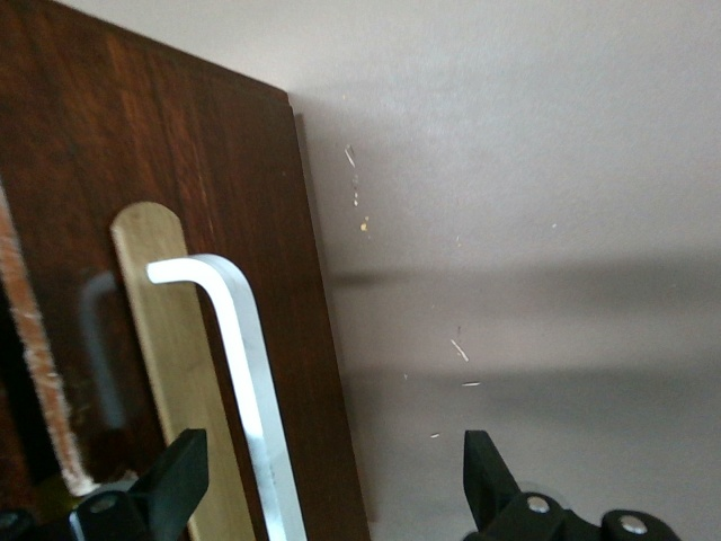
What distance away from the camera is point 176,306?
0.154m

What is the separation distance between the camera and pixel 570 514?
10.4 cm

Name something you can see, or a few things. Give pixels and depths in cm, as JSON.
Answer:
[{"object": "handle", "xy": [243, 361], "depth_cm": 14.3}]

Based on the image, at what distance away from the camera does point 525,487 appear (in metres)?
0.284

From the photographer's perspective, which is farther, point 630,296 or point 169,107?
point 630,296

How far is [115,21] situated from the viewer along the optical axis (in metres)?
0.322

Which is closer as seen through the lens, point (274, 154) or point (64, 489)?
point (64, 489)

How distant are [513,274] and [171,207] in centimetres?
19.0

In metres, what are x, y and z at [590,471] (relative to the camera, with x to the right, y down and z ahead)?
(0.141, 0.122, 0.268)

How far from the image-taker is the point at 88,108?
13.6 cm

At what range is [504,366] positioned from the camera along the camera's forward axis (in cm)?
27.4

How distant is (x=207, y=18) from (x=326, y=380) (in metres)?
0.258

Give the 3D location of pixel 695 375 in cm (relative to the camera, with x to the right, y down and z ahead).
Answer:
(18.3, 5.5, 23.9)

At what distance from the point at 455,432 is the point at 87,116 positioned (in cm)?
26.7

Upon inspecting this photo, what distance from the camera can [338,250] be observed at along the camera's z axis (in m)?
0.297

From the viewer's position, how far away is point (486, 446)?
0.132m

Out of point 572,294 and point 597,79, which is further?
point 572,294

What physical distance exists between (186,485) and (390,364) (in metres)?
0.182
